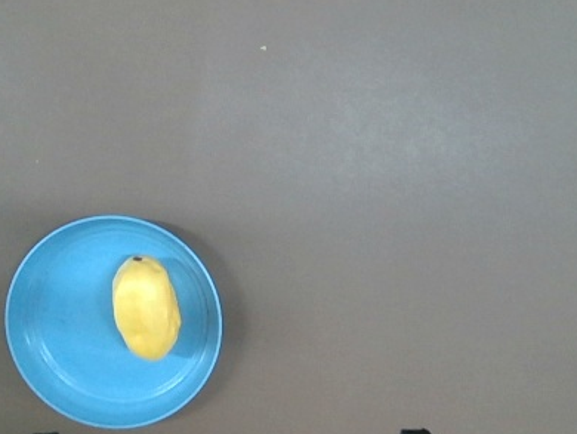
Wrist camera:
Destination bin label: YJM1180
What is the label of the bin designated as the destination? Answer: YJM1180
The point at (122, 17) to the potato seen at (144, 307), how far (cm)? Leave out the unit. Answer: 25.9
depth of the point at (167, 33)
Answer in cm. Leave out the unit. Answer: 51.4
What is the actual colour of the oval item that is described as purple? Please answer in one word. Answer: Yellow
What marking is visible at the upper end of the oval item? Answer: There is a small dark spot at its upper end.
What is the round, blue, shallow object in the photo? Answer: A blue plate
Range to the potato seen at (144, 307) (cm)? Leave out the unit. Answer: 47.0
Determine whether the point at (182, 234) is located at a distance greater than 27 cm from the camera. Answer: Yes
